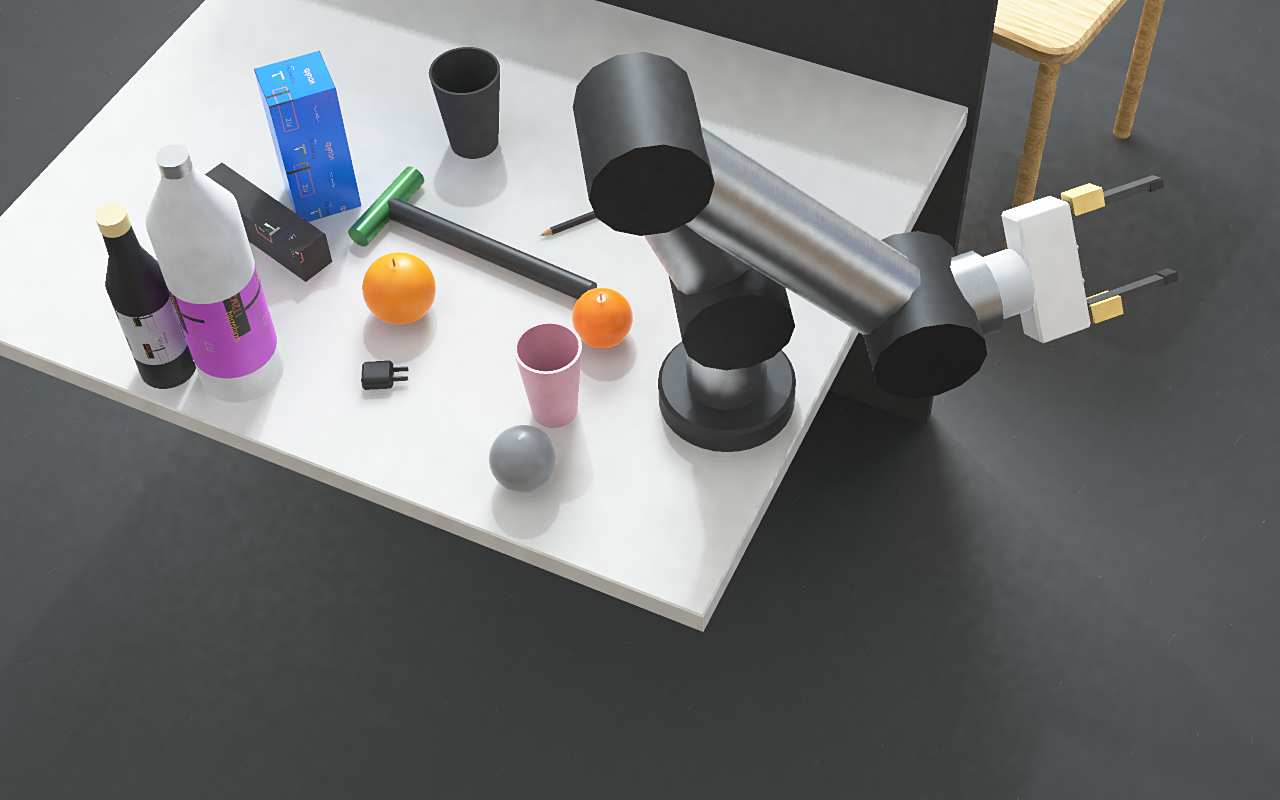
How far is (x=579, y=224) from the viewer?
197.5 cm

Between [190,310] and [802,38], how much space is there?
0.82 m

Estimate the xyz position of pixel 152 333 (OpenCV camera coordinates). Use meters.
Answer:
(-0.491, -0.067, 1.779)

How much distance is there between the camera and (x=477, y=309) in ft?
6.24

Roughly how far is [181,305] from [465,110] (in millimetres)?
424

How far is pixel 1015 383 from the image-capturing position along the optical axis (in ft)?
8.50

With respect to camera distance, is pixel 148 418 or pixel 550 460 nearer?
pixel 550 460

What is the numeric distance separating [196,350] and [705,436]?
0.52 meters

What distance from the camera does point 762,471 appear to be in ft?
5.77

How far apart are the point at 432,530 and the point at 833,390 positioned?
61.8 centimetres

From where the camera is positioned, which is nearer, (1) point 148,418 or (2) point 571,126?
(2) point 571,126

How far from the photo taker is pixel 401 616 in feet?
7.80

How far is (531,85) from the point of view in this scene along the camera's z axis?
212.1cm

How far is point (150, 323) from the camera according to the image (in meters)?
1.77

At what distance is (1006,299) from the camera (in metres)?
1.65

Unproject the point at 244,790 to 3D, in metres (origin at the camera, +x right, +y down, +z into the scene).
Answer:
(-0.499, 0.492, 2.227)

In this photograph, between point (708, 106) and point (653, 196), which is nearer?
point (653, 196)
